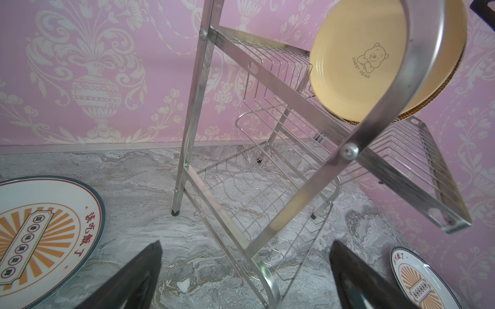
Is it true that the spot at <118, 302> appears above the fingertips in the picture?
No
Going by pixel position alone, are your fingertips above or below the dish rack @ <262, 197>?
Below
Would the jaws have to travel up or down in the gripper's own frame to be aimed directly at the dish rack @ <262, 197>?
Down
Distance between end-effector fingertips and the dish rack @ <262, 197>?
Around 40.7 cm
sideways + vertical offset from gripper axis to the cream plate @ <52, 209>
32.7 cm to the left and 12.6 cm down
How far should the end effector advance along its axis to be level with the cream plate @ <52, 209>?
Around 15.8 cm
